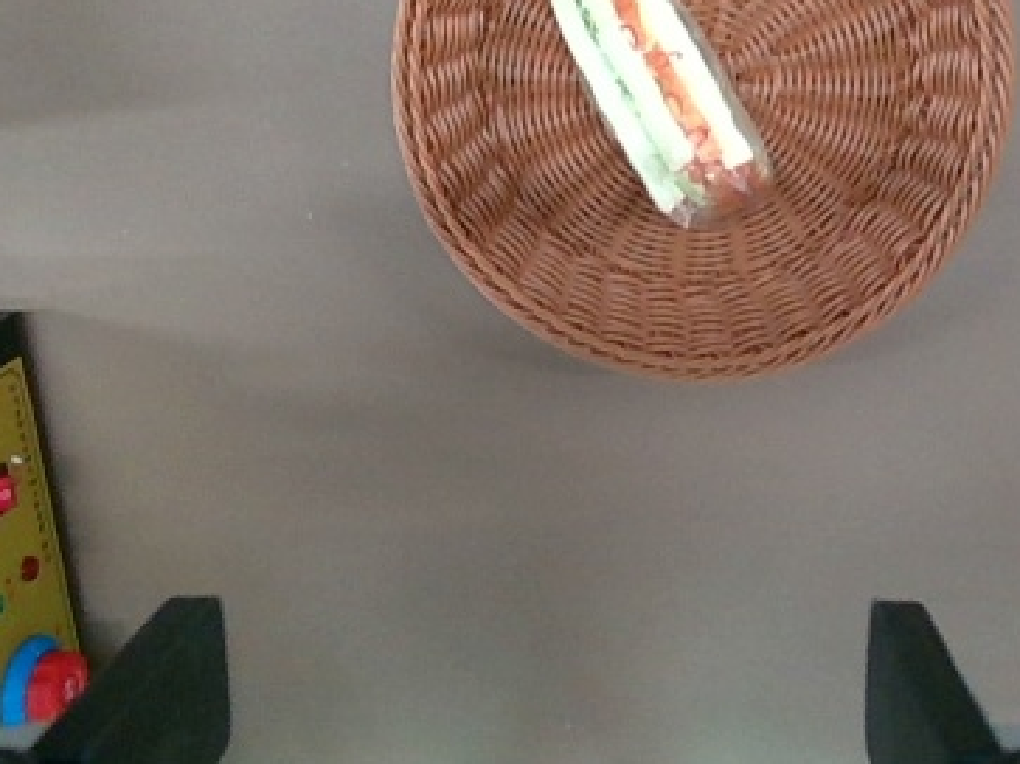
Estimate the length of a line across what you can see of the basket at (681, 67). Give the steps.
Physical span ~ 28.9 cm
Edge pixels: (394, 67), (1012, 67)
Span in pixels = 1012 - 394 = 618 px
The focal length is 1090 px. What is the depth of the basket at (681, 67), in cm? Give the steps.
Distance from the camera = focal length * physical span / span in pixels = 1090 * 28.9 / 618 = 51.0 cm
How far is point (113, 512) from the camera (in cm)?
64.5
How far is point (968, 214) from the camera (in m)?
0.527
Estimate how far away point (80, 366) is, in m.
0.619
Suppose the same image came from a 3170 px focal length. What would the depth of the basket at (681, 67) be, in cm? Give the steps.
Distance from the camera = focal length * physical span / span in pixels = 3170 * 28.9 / 618 = 148.2 cm
